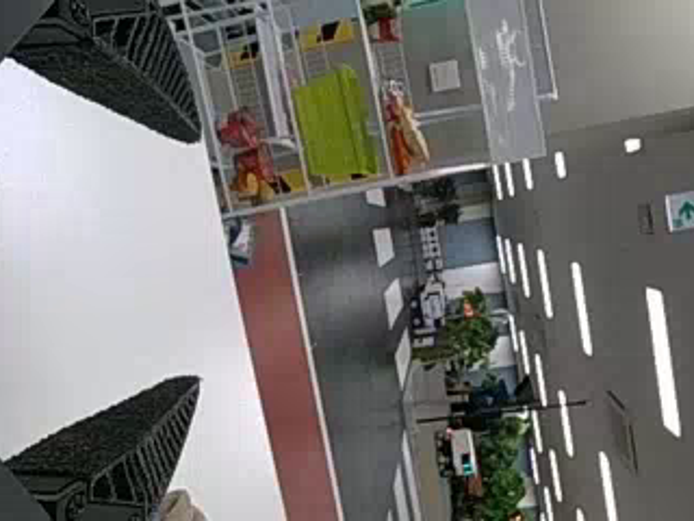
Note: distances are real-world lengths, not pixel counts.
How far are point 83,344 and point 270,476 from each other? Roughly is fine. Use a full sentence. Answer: From point 83,344 to point 270,476 it is 33 cm.
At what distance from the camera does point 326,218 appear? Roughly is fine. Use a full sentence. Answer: The distance between the lens and point 326,218 is 430 cm.
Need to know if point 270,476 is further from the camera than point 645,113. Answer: no
